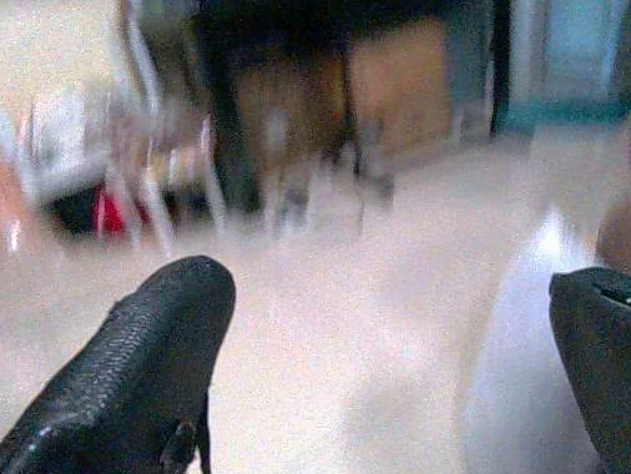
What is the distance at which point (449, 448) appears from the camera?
84.7 centimetres

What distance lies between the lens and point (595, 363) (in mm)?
79

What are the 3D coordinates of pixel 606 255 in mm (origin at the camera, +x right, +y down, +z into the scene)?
(390, 24, 649)

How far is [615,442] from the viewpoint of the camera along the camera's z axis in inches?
2.97

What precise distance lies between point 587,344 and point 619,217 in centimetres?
71.9

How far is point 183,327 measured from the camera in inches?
3.01

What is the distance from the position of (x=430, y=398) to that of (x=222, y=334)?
923 millimetres

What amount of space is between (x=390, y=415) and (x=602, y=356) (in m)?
0.908

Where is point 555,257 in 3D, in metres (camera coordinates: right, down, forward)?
(0.306, 0.026, 0.624)

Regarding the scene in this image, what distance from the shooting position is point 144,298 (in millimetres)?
77

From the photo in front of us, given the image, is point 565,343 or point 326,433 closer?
point 565,343

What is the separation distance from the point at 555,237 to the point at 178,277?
2.214 feet

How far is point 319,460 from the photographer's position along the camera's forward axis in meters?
0.879

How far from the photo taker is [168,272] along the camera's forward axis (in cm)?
8.5

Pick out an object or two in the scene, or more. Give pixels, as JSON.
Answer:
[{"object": "grey pillow", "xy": [536, 425]}]

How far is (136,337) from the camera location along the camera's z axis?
69 mm
